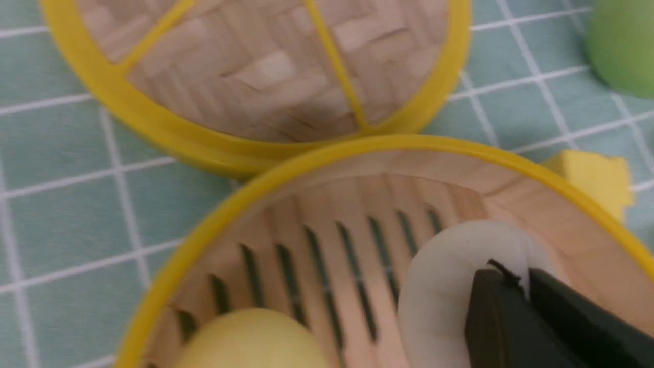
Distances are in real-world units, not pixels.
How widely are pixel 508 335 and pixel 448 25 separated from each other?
212mm

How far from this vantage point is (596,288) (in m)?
0.200

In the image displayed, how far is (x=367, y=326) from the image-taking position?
0.194 m

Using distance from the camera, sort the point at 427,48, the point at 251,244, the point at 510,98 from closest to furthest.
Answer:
the point at 251,244, the point at 427,48, the point at 510,98

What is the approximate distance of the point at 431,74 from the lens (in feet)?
0.808

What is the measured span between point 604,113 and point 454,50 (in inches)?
4.42

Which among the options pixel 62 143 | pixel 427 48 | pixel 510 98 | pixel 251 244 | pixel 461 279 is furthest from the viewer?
pixel 510 98

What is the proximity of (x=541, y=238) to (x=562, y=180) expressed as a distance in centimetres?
3.2

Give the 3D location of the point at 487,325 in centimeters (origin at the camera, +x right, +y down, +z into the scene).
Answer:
(3.4, 2.9, 9.9)

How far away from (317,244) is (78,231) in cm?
10.5

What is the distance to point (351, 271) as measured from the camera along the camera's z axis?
0.655 feet

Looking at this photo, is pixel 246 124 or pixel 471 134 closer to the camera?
pixel 246 124

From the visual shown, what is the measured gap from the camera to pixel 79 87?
22.4 cm

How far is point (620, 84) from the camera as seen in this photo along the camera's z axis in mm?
275

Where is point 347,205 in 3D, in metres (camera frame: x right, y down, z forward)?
(0.008, 0.007, 0.204)

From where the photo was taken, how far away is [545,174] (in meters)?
0.190

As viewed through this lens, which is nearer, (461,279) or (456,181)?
(461,279)

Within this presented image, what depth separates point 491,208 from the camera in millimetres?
212

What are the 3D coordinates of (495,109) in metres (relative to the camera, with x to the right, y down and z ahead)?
(0.098, -0.047, 0.273)

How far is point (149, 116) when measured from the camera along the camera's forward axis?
209mm

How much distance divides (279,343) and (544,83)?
0.235 m

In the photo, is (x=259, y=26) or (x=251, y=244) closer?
(x=251, y=244)

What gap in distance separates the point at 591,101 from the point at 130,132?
270mm
